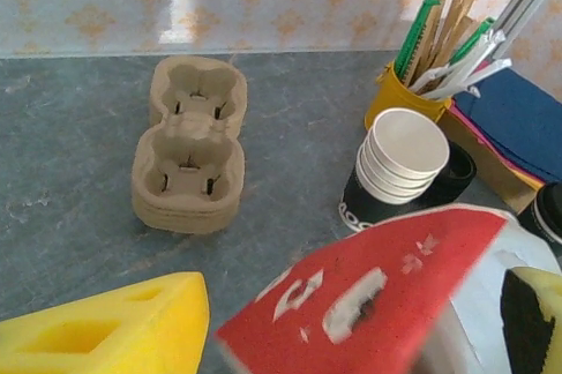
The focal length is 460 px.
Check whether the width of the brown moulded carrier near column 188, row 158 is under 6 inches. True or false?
True
